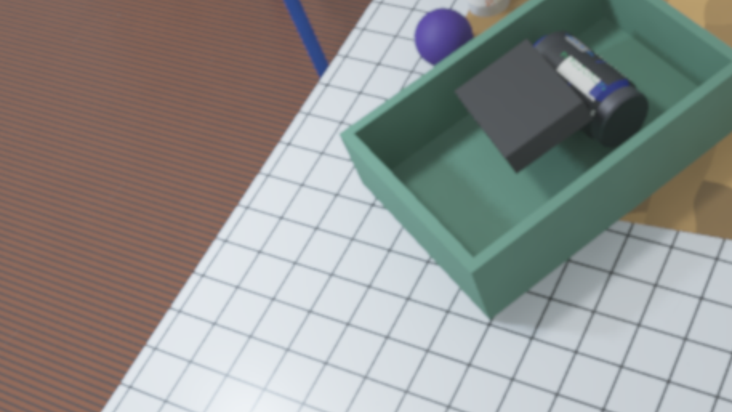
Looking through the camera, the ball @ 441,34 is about 111 centimeters away.
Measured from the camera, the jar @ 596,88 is 100 centimeters away.
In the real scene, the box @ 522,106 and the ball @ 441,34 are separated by 16 centimeters, point to point.
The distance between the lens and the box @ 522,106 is 99 centimeters.
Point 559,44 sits 104 centimeters from the camera.
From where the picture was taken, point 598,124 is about 100 centimeters away.
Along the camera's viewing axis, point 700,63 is 102 centimeters out.
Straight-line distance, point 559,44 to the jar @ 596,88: 7 centimeters.
